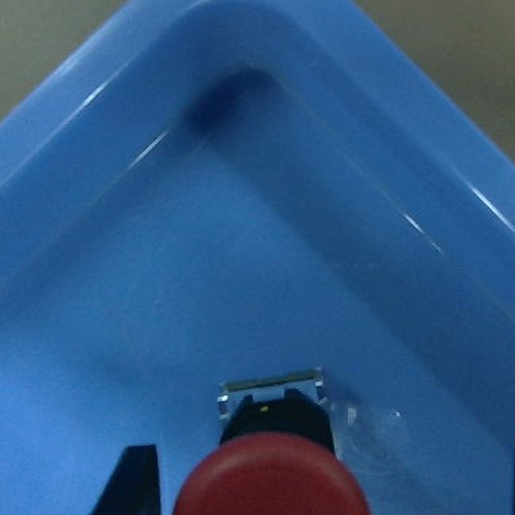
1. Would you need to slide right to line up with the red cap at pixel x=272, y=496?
no
